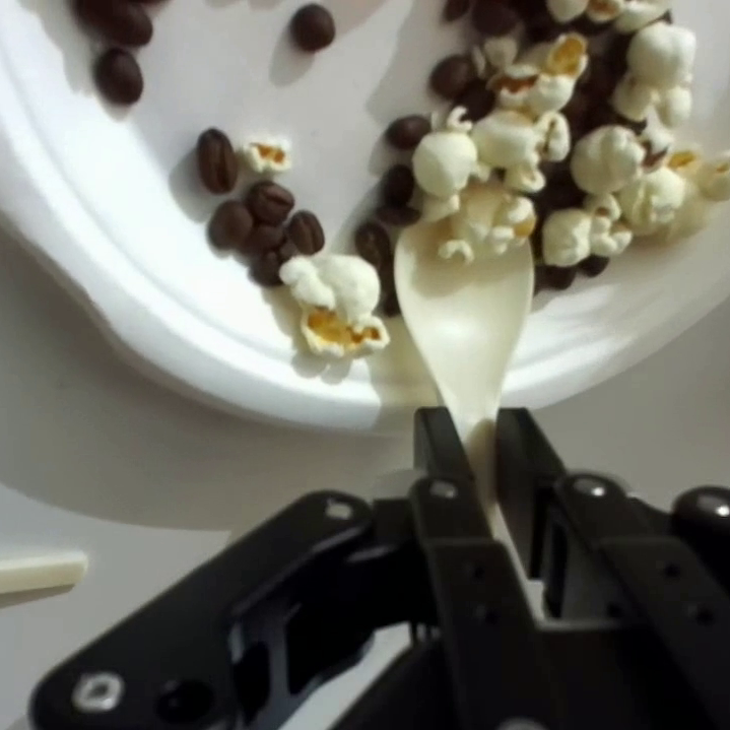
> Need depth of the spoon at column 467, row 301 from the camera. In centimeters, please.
The depth is 18.1 cm.
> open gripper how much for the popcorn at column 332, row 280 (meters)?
That'd be about 0.018 m.
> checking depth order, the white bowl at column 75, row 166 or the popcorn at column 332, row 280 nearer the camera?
the white bowl
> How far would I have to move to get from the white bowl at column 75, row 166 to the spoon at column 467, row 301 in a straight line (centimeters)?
Roughly 9.3 cm in a straight line.
